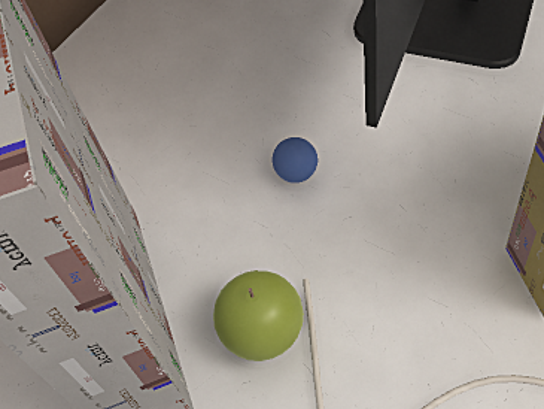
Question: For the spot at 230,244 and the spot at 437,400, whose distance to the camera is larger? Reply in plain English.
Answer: The spot at 230,244, it's more distant.

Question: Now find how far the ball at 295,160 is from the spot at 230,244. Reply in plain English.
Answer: Roughly 89mm.

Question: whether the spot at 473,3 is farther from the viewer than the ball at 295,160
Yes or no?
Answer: yes

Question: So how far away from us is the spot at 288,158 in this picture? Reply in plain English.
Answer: About 592mm from the camera.

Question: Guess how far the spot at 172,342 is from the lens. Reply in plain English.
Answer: Around 535mm.

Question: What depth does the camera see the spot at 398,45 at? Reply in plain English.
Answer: Close to 499mm.

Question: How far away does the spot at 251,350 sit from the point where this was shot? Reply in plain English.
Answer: Around 493mm.

